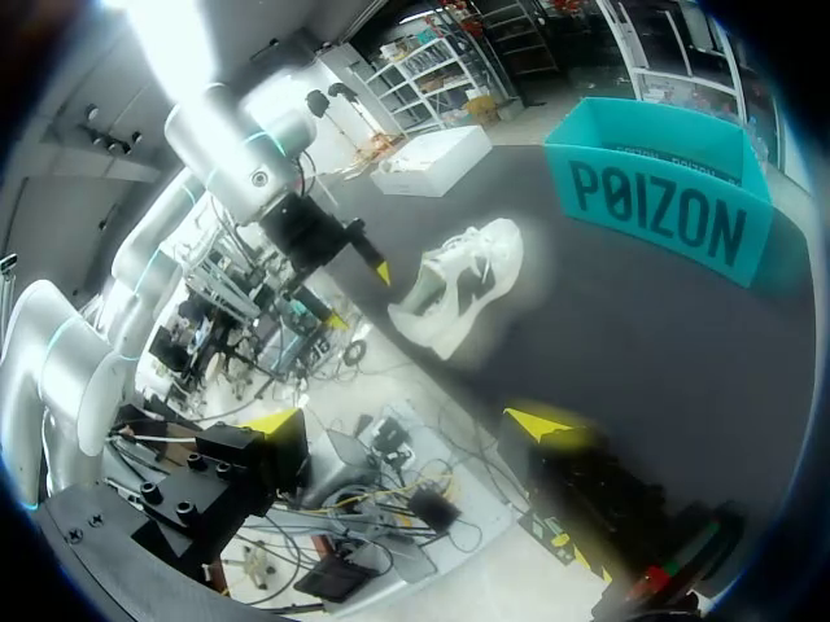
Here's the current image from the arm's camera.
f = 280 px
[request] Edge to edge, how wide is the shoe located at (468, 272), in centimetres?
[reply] About 12.2 cm
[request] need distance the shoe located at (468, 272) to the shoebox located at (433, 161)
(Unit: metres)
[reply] About 0.482 m
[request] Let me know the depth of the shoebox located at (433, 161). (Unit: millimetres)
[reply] About 699 mm
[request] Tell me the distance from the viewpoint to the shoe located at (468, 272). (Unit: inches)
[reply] About 15.8 in
